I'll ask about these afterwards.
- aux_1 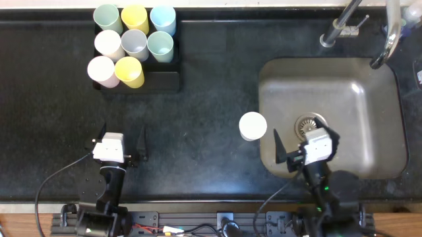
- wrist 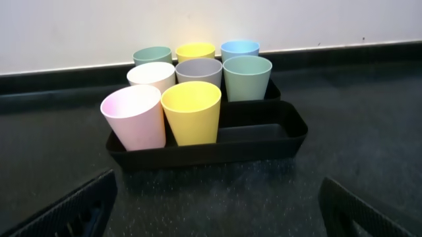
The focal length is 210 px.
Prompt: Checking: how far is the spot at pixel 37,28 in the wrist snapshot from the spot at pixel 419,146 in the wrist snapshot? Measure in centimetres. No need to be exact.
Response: 69 cm

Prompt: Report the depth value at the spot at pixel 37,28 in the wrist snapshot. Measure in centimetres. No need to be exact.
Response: 43 cm

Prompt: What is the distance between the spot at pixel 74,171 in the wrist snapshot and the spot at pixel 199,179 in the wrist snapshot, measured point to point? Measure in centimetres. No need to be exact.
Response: 18 cm

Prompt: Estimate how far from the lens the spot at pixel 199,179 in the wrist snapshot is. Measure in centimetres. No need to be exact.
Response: 27 cm

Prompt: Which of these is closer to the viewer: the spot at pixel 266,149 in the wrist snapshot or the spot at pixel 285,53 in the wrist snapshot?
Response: The spot at pixel 266,149 in the wrist snapshot

